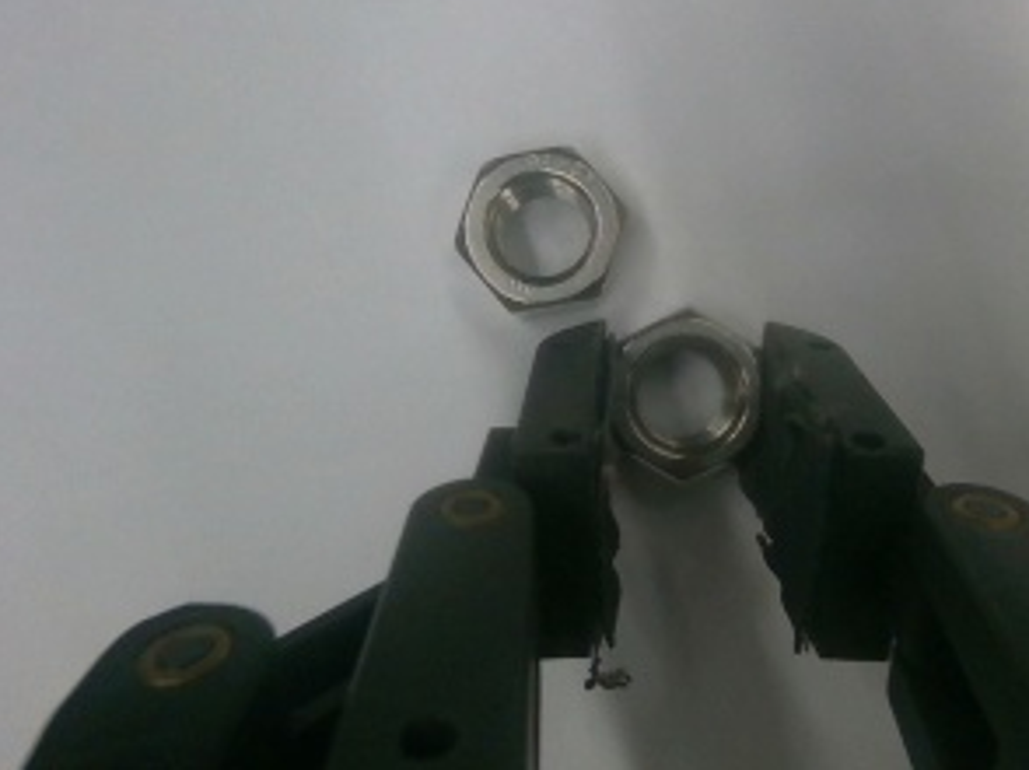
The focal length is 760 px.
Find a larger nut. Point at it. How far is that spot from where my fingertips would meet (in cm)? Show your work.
Where the fingertips would meet: pixel (667, 393), depth ≈ 11.2 cm
Larger nut: pixel (533, 176), depth ≈ 10.6 cm
Forward = object depth - fingertip depth = 10.6 - 11.2 = -0.6 cm
Right of the fingertips ≈ -1.9 cm
Down from the fingertips ≈ -3.0 cm
Straight-line distance = √(forward² + right² + down²) = √((-0.6)² + (-1.9)² + (-3.0)²) = 3.6 cm
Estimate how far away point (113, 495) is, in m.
0.113
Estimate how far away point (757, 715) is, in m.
0.111
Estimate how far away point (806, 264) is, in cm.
11.2
